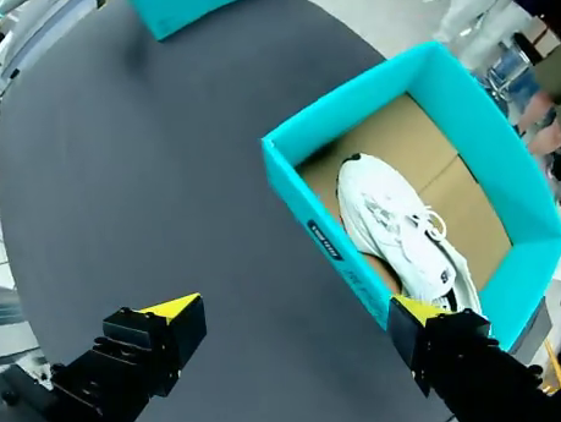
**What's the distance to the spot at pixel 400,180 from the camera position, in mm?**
about 306 millimetres

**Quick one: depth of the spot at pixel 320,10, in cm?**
about 43.3 centimetres

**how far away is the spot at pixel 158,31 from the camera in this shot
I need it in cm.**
about 40.1 centimetres

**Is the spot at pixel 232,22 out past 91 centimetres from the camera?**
no

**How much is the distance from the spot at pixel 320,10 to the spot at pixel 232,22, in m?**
about 0.194 metres

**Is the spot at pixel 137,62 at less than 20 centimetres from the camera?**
no

